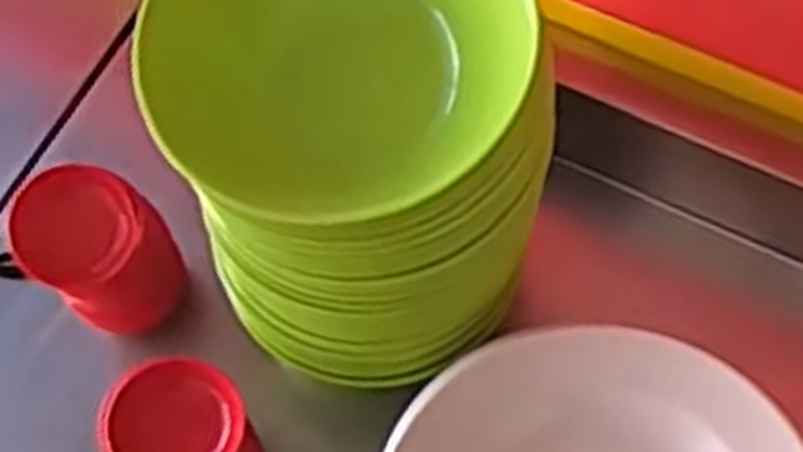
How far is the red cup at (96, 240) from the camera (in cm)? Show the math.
Opposite edges: (19, 189), (181, 311)
True span ≈ 12.0 cm
Apparent span = sqrt((181 - 19)^2 + (311 - 189)^2) = 203 px
Focal length ≈ 1230 px
Depth = focal length * true span / apparent span = 1230 * 12.0 / 203 = 72.7 cm
